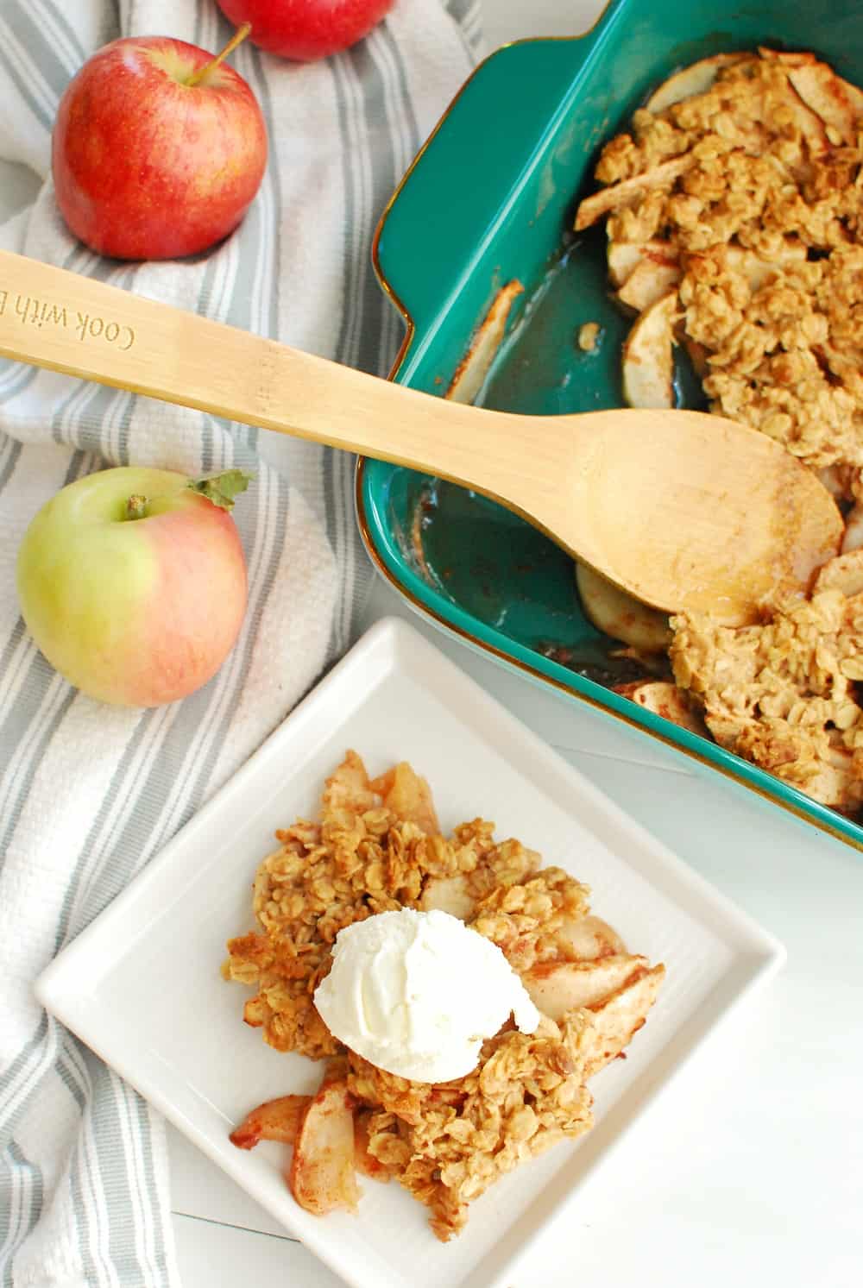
- What's the distance to pixel (x=452, y=958) from the camera position? Report lengths in centimeters. Digits only.
= 55.8
- What is the distance between the red apple at (x=135, y=584) and pixel (x=469, y=234), measured point to point? Report lengths in centimeters. Digits only.
= 14.8
- Find the distance between the scoop of vanilla ice cream at (x=420, y=993) and the camera. Report lengths in centimeters. Digits only.
= 55.3
